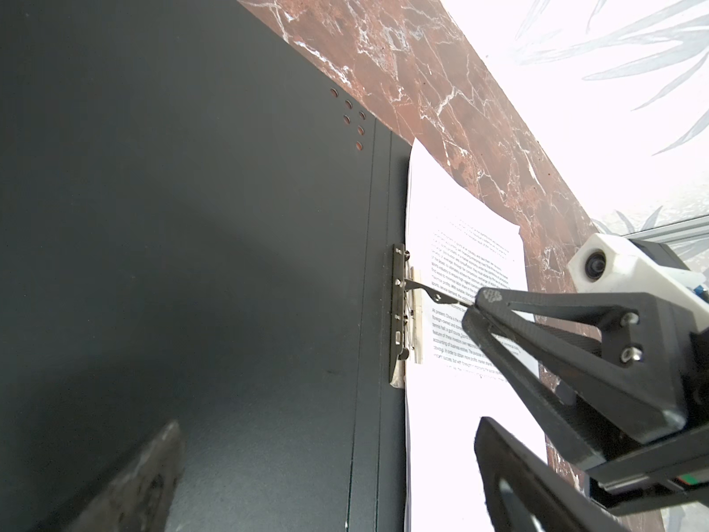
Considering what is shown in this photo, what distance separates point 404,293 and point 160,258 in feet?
0.53

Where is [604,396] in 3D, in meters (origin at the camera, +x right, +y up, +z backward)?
(0.102, -0.050, -0.133)

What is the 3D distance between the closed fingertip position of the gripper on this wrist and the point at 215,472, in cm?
6.7

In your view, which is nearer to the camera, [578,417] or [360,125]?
[578,417]

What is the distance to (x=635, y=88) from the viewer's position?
53.8 cm

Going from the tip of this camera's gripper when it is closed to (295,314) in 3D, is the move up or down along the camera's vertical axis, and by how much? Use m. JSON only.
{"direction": "up", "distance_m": 0.025}

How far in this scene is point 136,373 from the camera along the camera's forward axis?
0.11 m

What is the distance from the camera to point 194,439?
0.12m

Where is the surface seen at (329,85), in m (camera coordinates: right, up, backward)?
(-0.020, 0.132, -0.231)

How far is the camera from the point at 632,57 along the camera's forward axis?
502mm

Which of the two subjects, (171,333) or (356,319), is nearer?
(171,333)

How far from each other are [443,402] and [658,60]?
61.9 centimetres

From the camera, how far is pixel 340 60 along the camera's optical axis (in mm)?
249

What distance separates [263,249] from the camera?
0.16 meters

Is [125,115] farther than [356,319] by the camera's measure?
No

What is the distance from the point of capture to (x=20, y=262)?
95 millimetres

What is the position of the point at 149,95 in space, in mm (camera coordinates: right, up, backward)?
(-101, 78, -138)

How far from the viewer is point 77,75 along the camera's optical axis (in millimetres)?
119

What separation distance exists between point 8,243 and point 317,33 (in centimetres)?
23.7

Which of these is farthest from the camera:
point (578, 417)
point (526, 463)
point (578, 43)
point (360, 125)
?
point (578, 43)

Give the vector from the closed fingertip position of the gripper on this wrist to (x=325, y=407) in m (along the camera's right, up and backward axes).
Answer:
(-0.007, -0.023, -0.073)

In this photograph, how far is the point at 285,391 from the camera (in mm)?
153

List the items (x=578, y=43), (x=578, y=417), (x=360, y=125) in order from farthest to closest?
(x=578, y=43)
(x=360, y=125)
(x=578, y=417)

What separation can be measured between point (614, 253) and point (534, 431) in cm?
19.8

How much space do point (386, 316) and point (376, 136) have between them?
0.14 meters

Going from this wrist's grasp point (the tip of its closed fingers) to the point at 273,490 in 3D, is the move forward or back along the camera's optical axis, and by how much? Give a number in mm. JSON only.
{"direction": "forward", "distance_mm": 44}

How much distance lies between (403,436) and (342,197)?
0.514 feet
